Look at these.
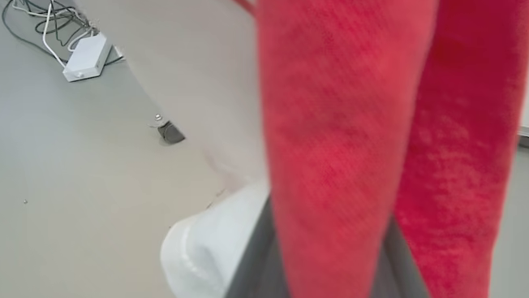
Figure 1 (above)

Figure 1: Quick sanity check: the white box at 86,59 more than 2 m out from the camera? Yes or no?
no
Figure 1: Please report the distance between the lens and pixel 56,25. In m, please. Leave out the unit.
1.43
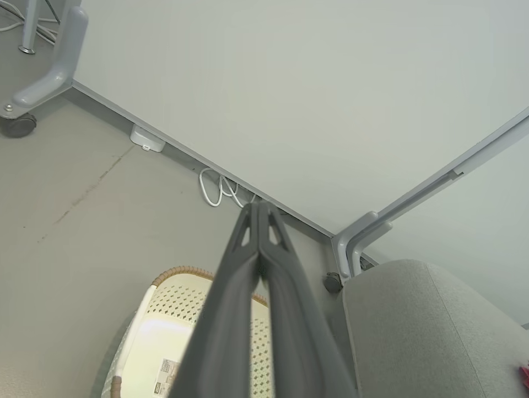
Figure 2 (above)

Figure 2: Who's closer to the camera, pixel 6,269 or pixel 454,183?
pixel 6,269
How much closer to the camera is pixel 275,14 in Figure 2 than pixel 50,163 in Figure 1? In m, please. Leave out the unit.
0.39
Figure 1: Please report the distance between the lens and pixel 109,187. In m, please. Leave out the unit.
0.84
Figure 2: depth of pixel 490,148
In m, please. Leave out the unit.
0.71
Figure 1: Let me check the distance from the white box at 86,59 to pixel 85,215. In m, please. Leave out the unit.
0.56
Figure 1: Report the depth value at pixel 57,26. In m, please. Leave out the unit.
1.42
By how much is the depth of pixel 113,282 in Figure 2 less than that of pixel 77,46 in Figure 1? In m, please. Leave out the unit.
0.75
